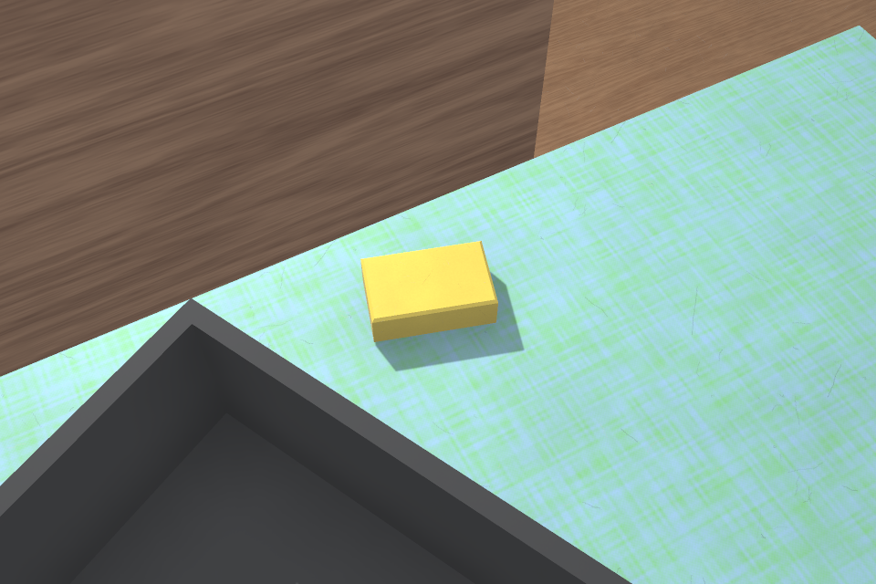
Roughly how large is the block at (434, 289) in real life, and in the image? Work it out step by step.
Physical size ≈ 5.7 cm
Endpoints: (367, 300), (491, 280)
Size in the image = √((491 - 367)² + (300 - 280)²) = 126 px
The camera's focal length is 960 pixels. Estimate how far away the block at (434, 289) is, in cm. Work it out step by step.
Distance from the camera = focal length · physical size / size in the image = 960 · 5.7 / 126 = 43.4 cm
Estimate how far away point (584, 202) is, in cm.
48.6
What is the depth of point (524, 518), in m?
0.314
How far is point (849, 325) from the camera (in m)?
0.445
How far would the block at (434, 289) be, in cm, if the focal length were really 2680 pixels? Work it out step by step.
Distance from the camera = focal length · physical size / size in the image = 2680 · 5.7 / 126 = 121.2 cm
